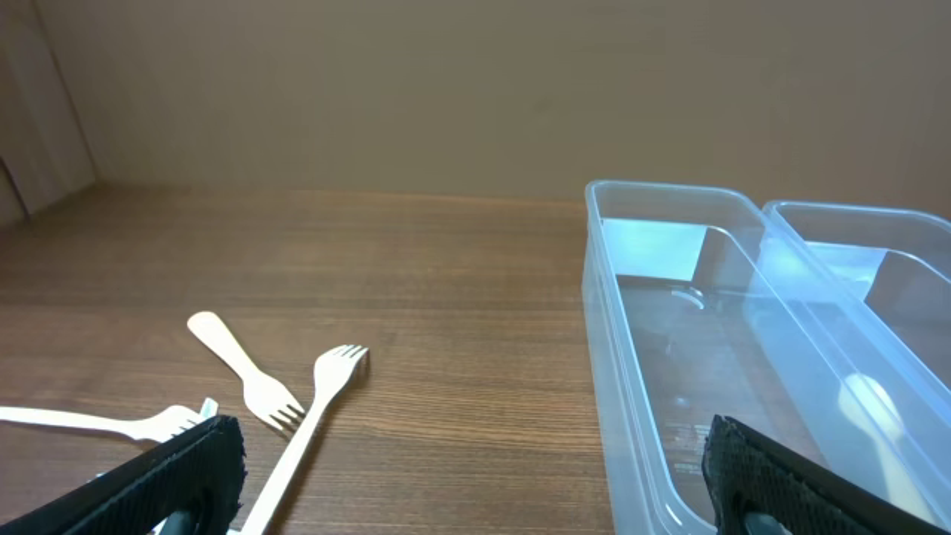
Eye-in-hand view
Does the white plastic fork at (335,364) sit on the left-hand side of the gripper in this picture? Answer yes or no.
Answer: yes
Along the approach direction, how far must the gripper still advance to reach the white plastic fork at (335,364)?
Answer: 20 cm
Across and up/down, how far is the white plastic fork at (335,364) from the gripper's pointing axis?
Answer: 10 cm to the left / 13 cm down
